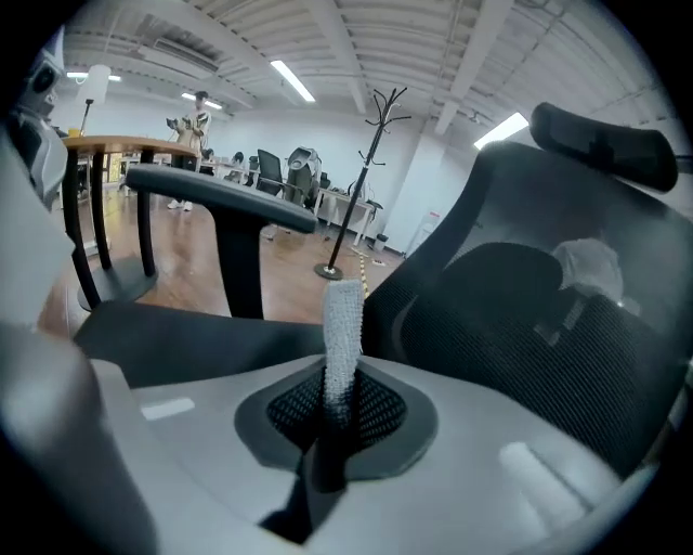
[INFO] d_depth(the spot at x=327, y=237, the cloth at x=341, y=326) (cm): 253.4
[INFO] the spot at x=275, y=178 to the spot at x=493, y=305 depth separation (cm): 159.9
[INFO] the spot at x=378, y=209 vs the spot at x=384, y=285 nearer camera: spot at x=384, y=285
